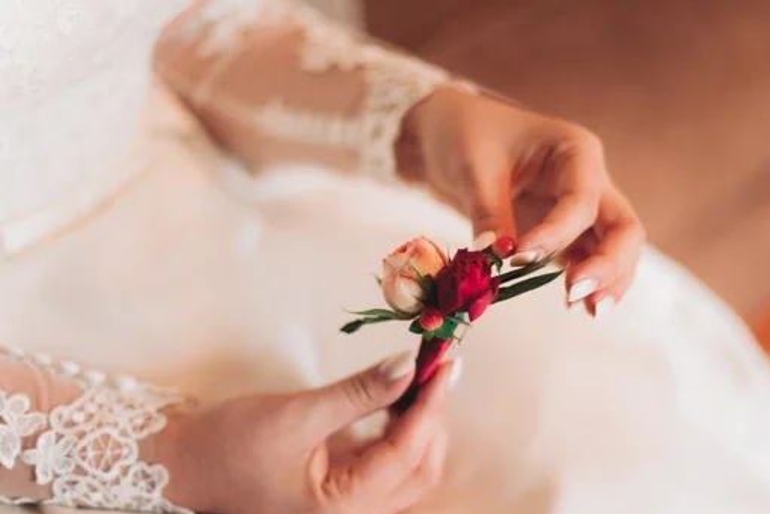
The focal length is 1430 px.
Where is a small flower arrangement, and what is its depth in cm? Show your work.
Position in the image: (446, 296)
Endpoints: (344, 332), (553, 255)
Span in the image = √((553 − 344)² + (332 − 255)²) = 223 px
Actual span ≈ 11.5 cm
Depth = focal length × actual span / span in the image = 1430 × 11.5 / 223 = 73.7 cm
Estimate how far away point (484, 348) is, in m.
0.997
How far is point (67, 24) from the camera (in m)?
0.894
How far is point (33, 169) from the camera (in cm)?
99.2
